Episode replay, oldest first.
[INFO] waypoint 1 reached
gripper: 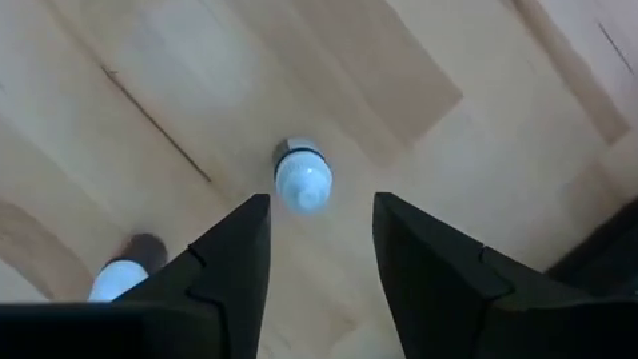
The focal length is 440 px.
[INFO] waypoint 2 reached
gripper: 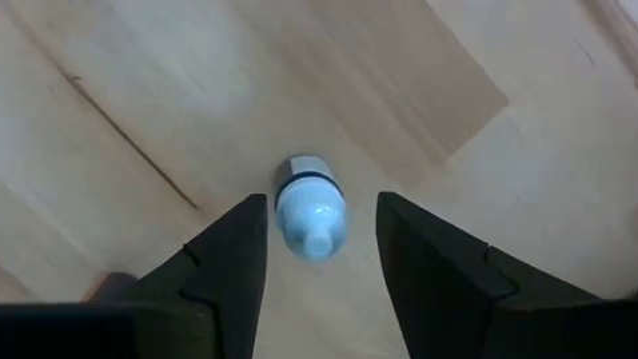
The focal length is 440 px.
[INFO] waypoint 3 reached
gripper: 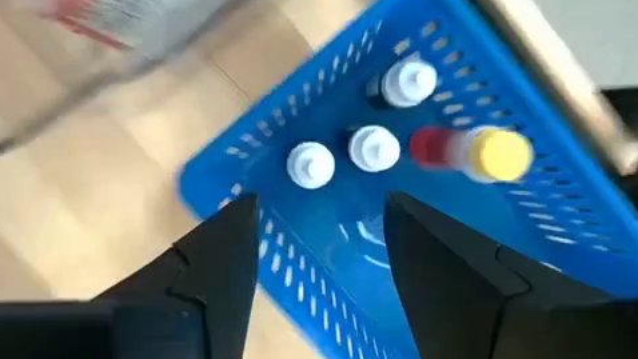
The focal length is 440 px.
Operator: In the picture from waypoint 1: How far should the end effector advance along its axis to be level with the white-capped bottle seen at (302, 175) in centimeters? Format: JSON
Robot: {"estimate_cm": 2.4}
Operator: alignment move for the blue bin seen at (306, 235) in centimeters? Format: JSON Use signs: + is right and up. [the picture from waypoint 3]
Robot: {"right_cm": -0.4, "up_cm": -5.3}
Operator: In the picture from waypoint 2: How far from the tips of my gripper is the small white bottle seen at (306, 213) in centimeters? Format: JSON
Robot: {"estimate_cm": 1.2}
